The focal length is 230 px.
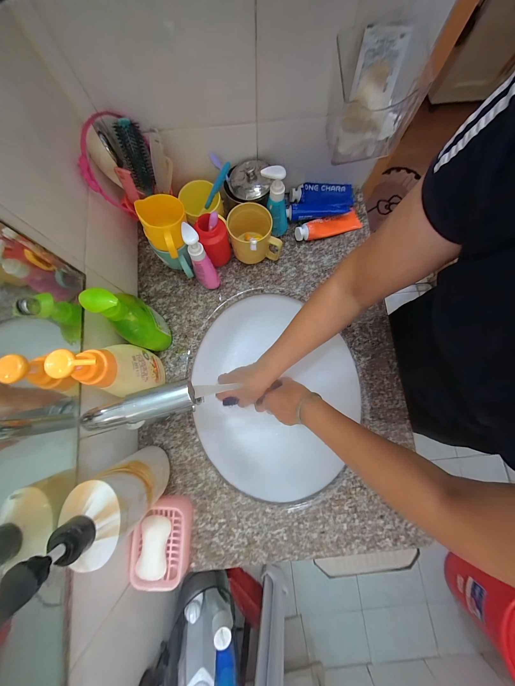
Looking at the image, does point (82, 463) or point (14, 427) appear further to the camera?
point (82, 463)

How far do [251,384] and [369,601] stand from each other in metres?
1.456

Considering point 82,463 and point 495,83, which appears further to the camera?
point 495,83

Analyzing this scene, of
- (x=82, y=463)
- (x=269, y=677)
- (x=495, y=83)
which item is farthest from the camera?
(x=495, y=83)

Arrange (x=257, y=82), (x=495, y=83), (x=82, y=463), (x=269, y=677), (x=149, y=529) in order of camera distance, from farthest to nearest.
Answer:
(x=495, y=83)
(x=269, y=677)
(x=149, y=529)
(x=257, y=82)
(x=82, y=463)

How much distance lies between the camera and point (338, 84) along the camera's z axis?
1.161 feet

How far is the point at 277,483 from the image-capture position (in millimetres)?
485

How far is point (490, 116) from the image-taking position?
6.32 inches

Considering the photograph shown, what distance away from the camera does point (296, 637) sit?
1.033 m

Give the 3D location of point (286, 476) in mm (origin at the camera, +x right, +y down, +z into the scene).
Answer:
(61, 287, 501)

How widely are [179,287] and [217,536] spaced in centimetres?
48.8

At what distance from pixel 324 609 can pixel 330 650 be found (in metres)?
0.153

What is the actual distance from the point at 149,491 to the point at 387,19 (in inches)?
27.72

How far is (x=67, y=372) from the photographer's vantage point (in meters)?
0.252

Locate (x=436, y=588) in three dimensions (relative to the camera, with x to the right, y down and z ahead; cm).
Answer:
(86.4, 118.7, 112.9)

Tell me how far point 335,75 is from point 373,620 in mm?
1892

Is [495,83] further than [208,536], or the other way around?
[495,83]

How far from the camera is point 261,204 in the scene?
446 mm

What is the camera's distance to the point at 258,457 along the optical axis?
1.752ft

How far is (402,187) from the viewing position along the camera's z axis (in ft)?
4.795

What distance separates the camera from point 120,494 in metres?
0.277

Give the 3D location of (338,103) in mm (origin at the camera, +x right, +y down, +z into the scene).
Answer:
(134, -394, 383)

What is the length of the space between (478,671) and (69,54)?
224.0 cm
